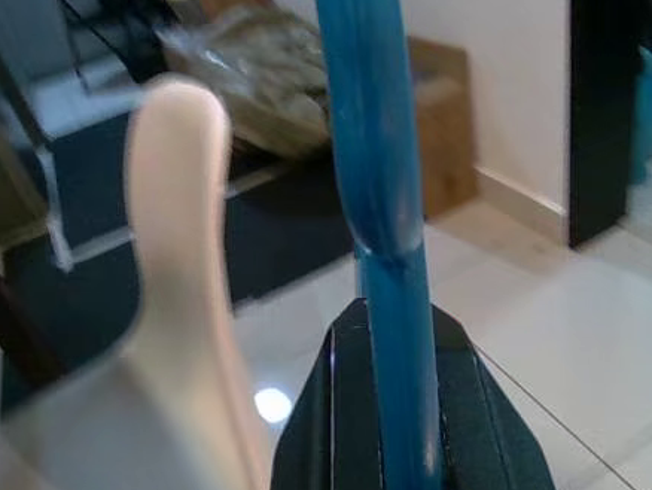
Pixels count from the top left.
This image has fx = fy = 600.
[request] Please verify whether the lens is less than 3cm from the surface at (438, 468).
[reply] No.
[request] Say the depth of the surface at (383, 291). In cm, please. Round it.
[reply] 6cm.
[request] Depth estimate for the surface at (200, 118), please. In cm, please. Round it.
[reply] 48cm.
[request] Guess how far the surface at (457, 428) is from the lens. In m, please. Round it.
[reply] 0.07m.
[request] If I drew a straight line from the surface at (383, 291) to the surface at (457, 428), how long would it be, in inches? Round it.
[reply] 1in.
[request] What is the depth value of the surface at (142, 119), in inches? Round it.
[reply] 23in.
